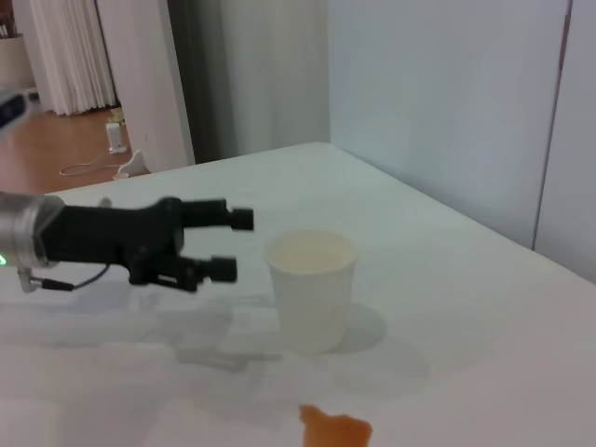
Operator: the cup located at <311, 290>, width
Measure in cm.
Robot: I'd put it at 6.1 cm.
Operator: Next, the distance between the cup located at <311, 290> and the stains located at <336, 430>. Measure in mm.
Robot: 97 mm or so.
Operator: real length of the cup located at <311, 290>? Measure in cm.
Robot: About 10.0 cm.
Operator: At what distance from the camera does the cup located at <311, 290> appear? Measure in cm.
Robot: Estimated at 41.3 cm.
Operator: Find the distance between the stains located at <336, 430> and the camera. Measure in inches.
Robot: 14.9 in.
